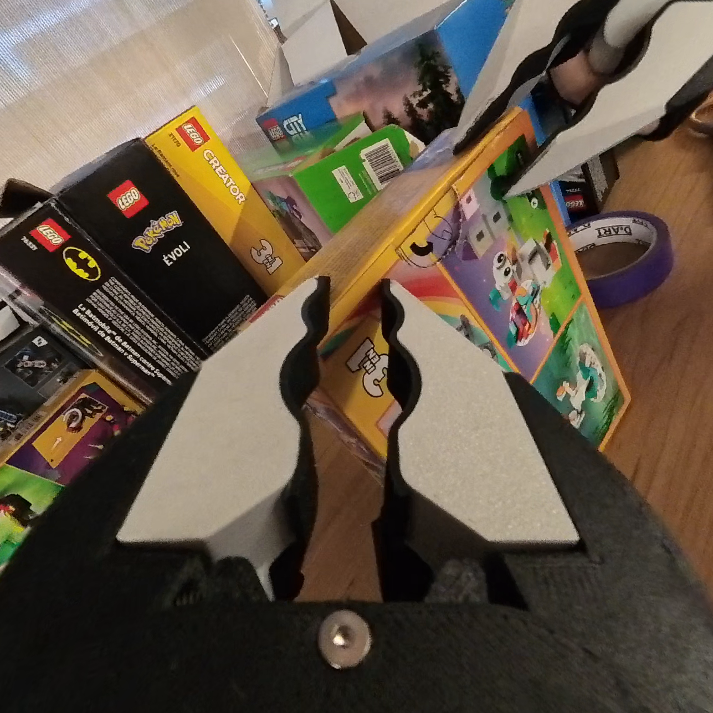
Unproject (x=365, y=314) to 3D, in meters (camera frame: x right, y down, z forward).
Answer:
(0.003, -0.015, 0.148)

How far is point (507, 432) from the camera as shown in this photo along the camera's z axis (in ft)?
0.268

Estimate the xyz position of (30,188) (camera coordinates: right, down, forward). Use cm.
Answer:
(-19.4, -10.2, 25.9)

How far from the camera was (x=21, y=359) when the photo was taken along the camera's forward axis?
1.293ft

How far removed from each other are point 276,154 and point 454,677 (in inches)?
17.31

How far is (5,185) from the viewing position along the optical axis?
24.6 cm

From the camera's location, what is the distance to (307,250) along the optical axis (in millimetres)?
415

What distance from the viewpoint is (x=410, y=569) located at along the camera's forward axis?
27.4cm

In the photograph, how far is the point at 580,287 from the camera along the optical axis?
22.5 centimetres

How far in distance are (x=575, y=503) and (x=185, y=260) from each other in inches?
13.10

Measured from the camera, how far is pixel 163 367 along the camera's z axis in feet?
1.043

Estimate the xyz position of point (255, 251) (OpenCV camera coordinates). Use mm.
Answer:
(-92, -98, 397)

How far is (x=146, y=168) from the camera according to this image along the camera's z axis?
31.3 cm

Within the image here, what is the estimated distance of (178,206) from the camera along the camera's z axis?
0.332 m
